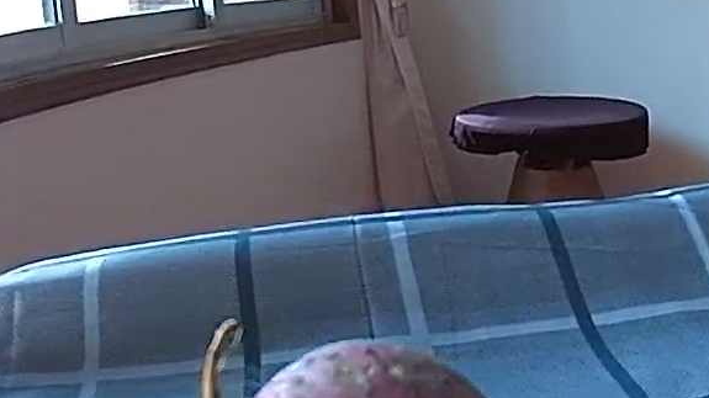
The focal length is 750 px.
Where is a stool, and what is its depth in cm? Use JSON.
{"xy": [553, 138], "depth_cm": 207.7}
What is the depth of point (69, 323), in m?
0.466
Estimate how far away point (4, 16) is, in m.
1.342
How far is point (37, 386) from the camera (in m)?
0.439
